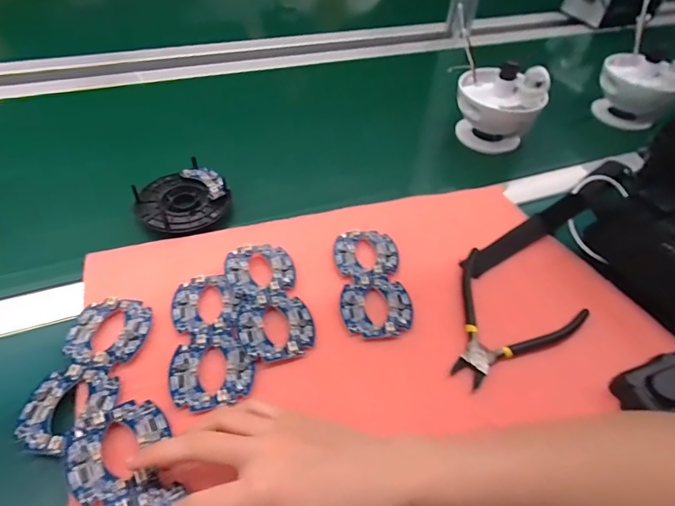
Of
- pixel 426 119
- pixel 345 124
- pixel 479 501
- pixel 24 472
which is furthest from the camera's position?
pixel 345 124

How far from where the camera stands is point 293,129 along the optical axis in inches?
48.89

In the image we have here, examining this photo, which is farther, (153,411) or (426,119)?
(426,119)

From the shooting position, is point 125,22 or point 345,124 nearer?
point 345,124

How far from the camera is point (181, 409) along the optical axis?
31.7cm

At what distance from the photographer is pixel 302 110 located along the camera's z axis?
1.21 meters

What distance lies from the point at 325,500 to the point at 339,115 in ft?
3.59

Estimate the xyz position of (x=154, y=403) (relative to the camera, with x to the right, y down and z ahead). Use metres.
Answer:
(-0.139, 0.114, 0.318)

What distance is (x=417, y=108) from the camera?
3.513 ft

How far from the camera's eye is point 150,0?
1.29 metres

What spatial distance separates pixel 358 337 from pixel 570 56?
1129 mm

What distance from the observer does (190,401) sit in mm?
320

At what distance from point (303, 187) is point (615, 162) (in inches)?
35.38

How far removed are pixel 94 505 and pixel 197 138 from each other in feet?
3.72

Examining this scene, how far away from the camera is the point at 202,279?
0.40 metres

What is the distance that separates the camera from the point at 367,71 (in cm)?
110.0

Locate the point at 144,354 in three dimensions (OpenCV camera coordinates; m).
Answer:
(-0.159, 0.083, 0.344)

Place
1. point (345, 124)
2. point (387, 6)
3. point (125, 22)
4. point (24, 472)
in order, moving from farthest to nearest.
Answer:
point (387, 6), point (125, 22), point (345, 124), point (24, 472)

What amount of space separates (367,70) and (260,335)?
93.0 cm

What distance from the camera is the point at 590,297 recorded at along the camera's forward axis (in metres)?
0.42

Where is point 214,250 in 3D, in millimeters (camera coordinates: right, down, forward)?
(-126, -2, 429)

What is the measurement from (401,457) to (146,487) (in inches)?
6.70

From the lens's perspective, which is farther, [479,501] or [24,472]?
[24,472]
